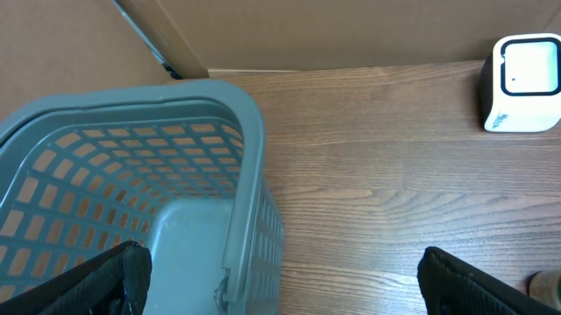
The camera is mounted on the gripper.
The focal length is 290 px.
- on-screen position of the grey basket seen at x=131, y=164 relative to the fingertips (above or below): Above.
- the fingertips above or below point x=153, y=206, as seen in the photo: Below.
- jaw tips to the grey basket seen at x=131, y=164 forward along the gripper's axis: 276mm.
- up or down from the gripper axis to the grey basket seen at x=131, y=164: Down.
